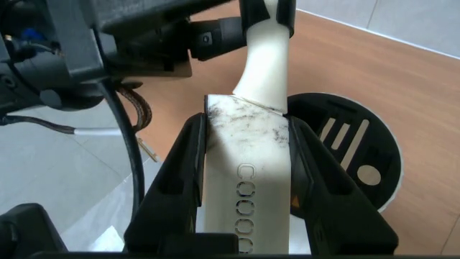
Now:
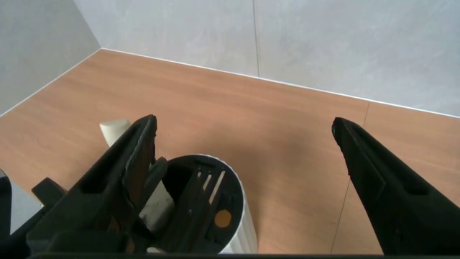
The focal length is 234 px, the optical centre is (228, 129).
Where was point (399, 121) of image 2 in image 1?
out of view
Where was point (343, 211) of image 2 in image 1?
out of view
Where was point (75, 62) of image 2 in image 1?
out of view
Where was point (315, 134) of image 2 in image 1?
[433, 107]
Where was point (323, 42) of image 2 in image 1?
out of view
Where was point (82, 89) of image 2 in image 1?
hidden
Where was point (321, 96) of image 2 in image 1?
[454, 61]
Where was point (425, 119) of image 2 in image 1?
out of view
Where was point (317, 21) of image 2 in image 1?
out of view
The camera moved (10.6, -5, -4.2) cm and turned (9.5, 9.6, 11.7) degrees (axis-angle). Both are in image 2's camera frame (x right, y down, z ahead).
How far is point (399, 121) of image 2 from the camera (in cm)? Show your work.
Same point in image 1: out of view, so can't triangulate
Depth by eye ~ 54.2 cm
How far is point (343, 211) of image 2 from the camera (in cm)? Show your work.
Same point in image 1: out of view, so can't triangulate
Depth by eye ~ 43.8 cm
